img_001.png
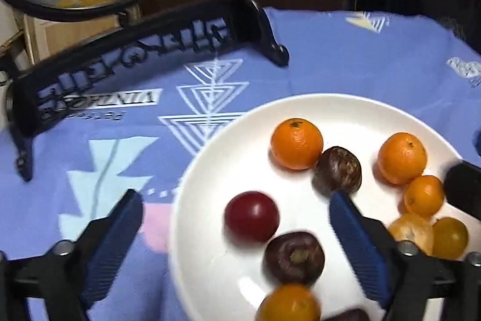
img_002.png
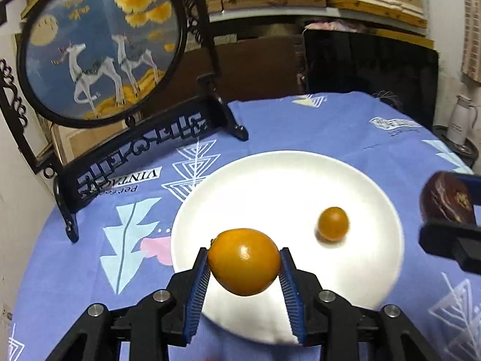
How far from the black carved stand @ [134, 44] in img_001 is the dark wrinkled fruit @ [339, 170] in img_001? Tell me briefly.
Estimated: 27.9 cm.
